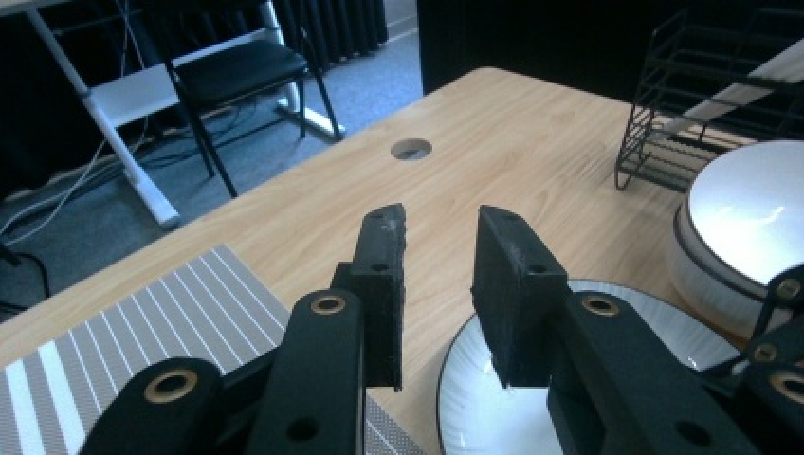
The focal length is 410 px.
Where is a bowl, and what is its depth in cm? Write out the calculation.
Position in the image: (734, 243)
Edge pixels: (734, 150), (734, 332)
Size in pixels = 332 − 150 = 182 px
True size ≈ 11.7 cm
Depth = focal length × true size / size in pixels = 410 × 11.7 / 182 = 26.4 cm
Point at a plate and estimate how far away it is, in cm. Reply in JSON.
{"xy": [495, 421], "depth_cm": 24.1}
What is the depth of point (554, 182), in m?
0.421
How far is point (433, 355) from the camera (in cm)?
29.3
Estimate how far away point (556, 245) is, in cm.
35.8
